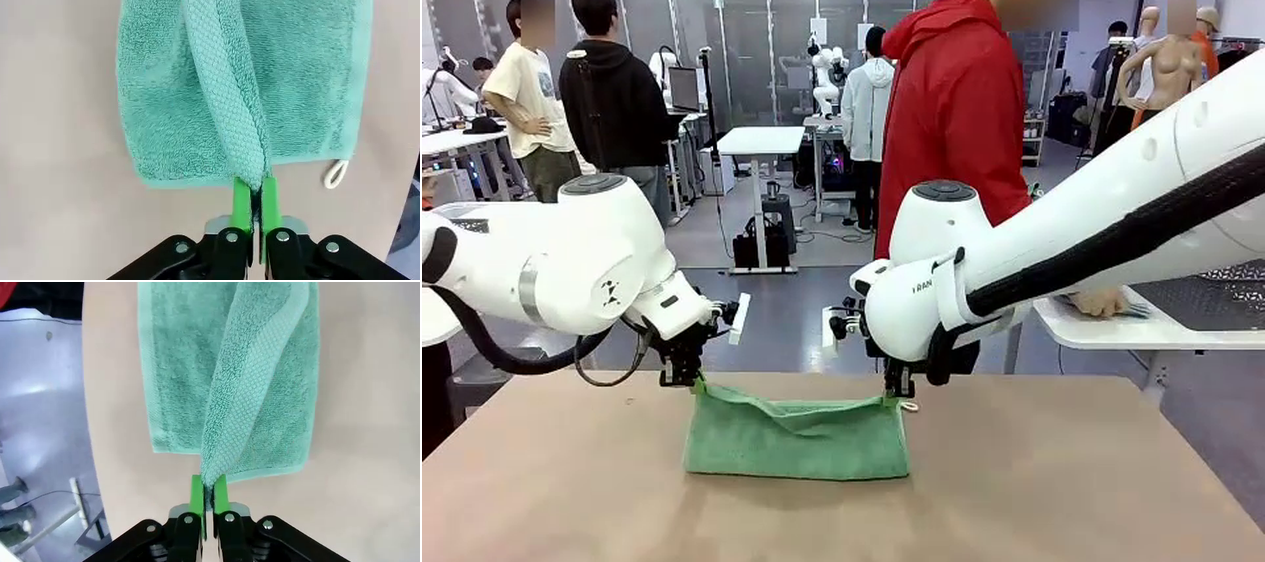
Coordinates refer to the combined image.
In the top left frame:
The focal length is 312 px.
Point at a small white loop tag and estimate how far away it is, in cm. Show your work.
Position in the image: (335, 173)
Edges: (328, 188), (342, 160)
Apparent span = √((342 − 328)² + (188 − 160)²) = 31 px
Actual span ≈ 2.9 cm
Distance = focal length × actual span ÷ apparent span = 312 × 2.9 ÷ 31 = 29.2 cm
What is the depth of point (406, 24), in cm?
25.6
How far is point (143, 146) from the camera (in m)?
0.215
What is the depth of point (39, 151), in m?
0.209
